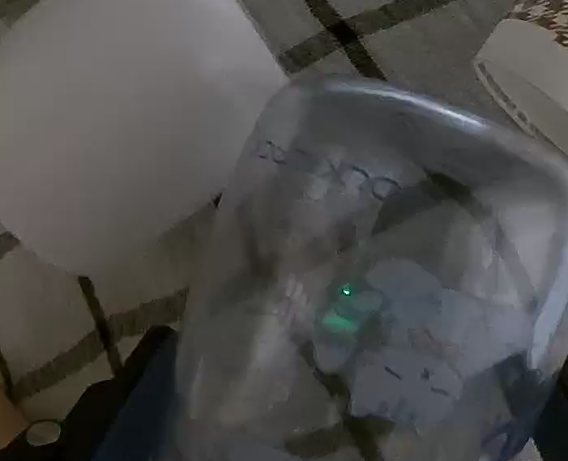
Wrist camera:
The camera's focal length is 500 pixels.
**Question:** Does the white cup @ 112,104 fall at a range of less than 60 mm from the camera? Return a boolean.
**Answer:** false

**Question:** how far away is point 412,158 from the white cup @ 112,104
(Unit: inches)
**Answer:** 2.3 in

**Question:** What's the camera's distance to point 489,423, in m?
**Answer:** 0.077 m

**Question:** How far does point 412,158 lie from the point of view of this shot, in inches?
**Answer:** 3.0 in

